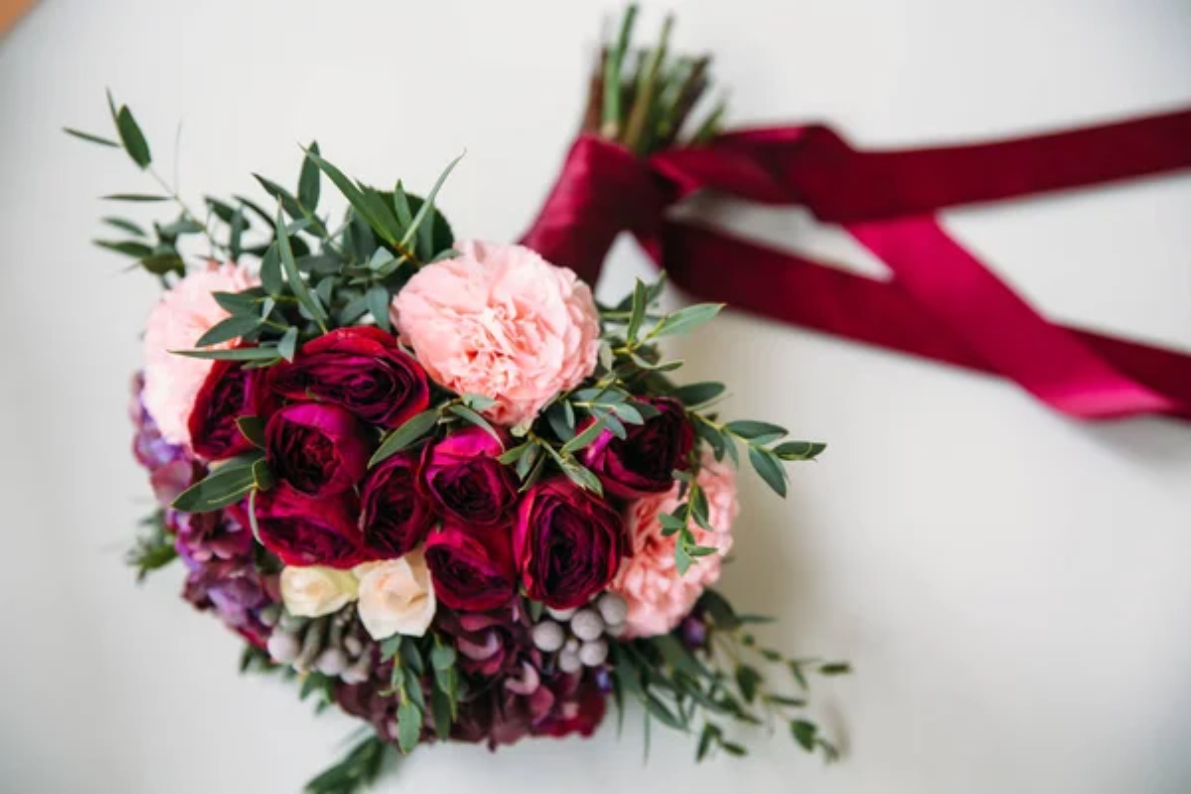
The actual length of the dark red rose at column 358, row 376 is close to 5.4 centimetres.
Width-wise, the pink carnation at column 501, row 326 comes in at 7.2 centimetres.
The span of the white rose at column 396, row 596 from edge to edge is 3.1 centimetres.
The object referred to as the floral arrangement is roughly 34.7 centimetres long.
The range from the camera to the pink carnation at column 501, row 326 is 41.7 centimetres.
